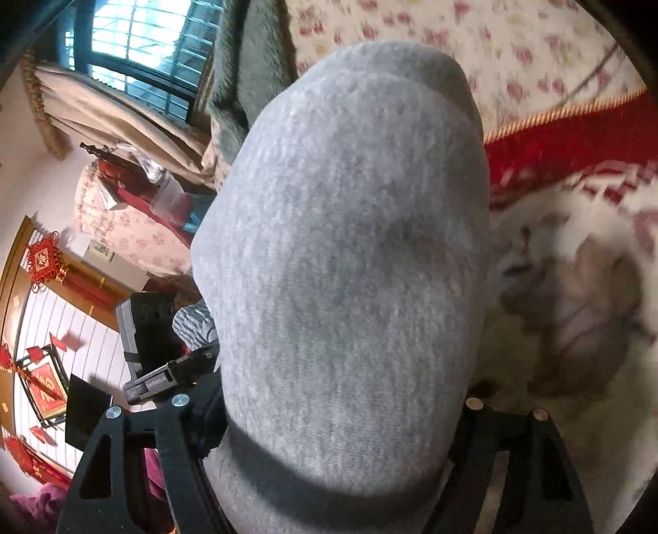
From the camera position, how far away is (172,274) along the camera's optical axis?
1.57 meters

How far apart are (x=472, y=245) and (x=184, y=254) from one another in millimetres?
1677

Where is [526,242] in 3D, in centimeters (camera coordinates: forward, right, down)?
(16.9, 17.8, -3.6)

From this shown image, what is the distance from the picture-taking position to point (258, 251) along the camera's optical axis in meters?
0.07

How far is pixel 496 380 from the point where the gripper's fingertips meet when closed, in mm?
128

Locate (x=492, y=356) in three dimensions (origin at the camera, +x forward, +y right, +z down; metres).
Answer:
(0.154, 0.125, 0.055)

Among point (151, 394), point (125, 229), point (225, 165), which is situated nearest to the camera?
point (151, 394)

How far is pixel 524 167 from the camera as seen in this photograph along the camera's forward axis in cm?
20.8

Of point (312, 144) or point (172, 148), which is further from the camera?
point (172, 148)

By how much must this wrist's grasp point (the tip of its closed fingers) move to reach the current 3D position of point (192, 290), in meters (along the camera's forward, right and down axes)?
(1.416, -0.900, 0.012)

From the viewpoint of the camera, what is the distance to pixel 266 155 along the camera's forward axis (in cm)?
6.7

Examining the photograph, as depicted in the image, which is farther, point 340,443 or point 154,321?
point 154,321

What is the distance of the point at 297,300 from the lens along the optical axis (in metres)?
0.06

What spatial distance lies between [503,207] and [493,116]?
142 millimetres

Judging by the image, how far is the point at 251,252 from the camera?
6.6 centimetres

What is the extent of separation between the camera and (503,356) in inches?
5.71

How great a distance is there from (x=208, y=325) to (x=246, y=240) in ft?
0.58

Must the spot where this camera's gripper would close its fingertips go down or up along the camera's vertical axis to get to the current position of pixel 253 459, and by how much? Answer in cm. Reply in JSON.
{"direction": "down", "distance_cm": 1.9}

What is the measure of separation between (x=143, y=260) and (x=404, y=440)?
6.433ft

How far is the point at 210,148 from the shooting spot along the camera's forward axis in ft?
2.74

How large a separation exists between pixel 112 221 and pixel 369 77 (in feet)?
6.09

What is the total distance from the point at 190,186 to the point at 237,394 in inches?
47.55

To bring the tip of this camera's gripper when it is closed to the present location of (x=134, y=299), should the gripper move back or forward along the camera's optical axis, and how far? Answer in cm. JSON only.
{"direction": "forward", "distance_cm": 7.2}

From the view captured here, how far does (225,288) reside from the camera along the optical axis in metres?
0.07

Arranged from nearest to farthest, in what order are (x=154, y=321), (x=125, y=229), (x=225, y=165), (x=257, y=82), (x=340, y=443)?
1. (x=340, y=443)
2. (x=154, y=321)
3. (x=257, y=82)
4. (x=225, y=165)
5. (x=125, y=229)

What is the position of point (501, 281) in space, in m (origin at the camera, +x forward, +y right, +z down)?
(0.178, 0.150, -0.002)

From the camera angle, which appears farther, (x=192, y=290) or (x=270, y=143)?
(x=192, y=290)
